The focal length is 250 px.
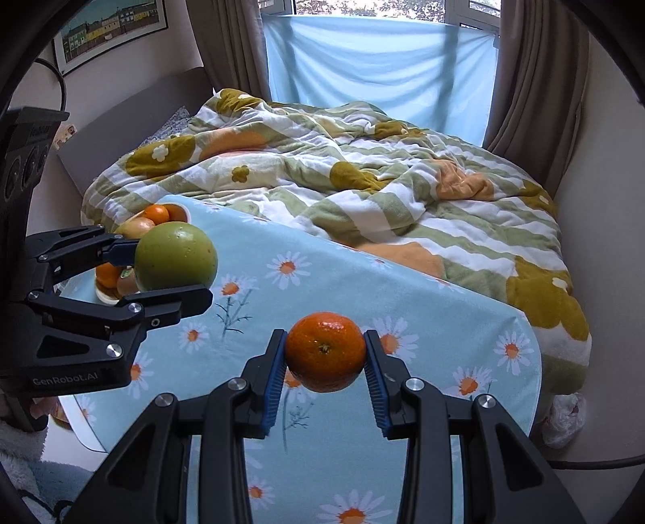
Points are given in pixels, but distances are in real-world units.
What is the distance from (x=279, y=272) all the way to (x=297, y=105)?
125.8 centimetres

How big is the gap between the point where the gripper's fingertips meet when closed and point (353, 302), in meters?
0.141

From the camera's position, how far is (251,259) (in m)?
0.310

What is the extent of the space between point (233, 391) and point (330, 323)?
0.049 m

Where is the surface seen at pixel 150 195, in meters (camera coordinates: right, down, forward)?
(-0.639, -0.296, 0.717)

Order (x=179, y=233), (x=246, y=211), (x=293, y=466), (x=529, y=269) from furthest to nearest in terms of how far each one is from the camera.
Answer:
(x=246, y=211), (x=529, y=269), (x=293, y=466), (x=179, y=233)

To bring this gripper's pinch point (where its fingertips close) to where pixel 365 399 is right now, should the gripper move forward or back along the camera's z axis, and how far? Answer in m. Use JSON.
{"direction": "forward", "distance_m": 0.077}

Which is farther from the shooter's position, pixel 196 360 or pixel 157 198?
pixel 157 198

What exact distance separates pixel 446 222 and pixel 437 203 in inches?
3.07

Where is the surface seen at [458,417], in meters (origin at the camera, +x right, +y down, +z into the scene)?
(0.042, 0.044, 0.059)

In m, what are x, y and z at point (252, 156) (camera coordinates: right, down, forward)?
(-0.236, -0.397, 0.737)

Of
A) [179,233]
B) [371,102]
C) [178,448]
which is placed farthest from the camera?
[371,102]

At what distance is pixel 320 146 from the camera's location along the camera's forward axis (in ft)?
2.513

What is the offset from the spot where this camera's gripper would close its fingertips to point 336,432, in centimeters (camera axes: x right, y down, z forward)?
(1.1, 10.4, 6.0)

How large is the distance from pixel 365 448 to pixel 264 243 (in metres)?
0.271

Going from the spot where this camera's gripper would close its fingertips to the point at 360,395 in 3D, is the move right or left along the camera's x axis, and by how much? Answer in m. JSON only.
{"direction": "right", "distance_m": 0.034}

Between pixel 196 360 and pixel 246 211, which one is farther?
pixel 246 211

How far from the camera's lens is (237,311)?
268mm

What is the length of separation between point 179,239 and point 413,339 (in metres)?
0.225

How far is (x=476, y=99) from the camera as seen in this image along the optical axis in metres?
0.843

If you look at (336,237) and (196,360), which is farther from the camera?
(336,237)

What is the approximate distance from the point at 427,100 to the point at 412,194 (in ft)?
2.894

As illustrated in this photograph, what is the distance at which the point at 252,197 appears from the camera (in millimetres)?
671

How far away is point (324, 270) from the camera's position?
0.964 feet

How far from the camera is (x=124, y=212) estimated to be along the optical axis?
69.2cm

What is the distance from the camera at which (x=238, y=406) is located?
0.067 metres

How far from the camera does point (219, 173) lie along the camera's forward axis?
2.378 feet
